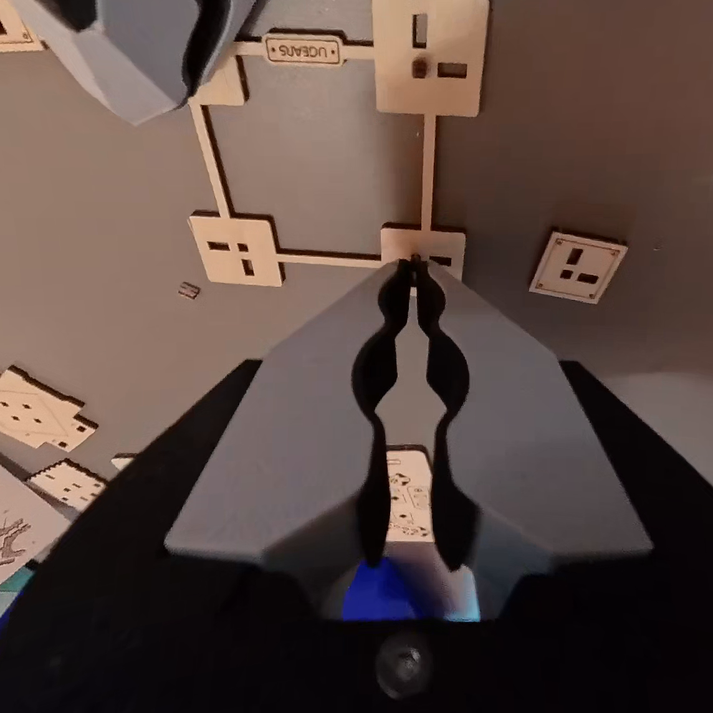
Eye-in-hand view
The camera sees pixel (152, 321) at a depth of 19.9 cm.
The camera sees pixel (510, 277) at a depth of 15.3 cm.
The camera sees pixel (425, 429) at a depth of 22.0 cm.
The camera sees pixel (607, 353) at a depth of 16.8 cm.
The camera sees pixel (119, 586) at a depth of 6.6 cm.
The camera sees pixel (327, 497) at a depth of 7.3 cm.
